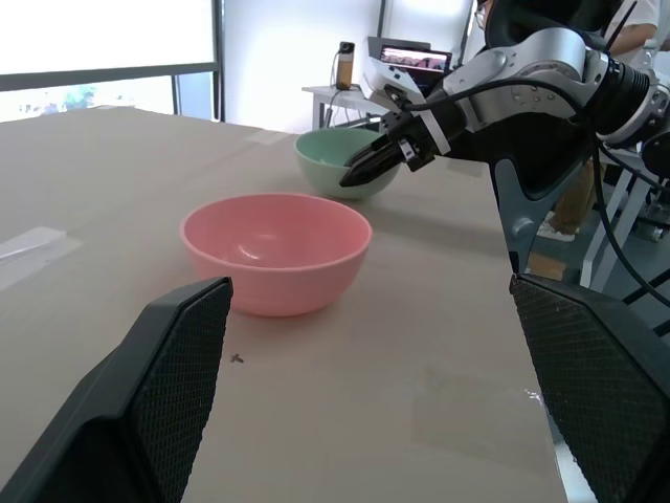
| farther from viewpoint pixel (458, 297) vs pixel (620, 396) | pixel (458, 297) |
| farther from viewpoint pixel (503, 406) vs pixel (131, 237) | pixel (131, 237) |
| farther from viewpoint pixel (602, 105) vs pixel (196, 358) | pixel (602, 105) |
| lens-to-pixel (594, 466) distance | 7.1 centimetres |
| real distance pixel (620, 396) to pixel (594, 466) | 1.6 centimetres |
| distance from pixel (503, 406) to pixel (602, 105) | 28.9 centimetres |
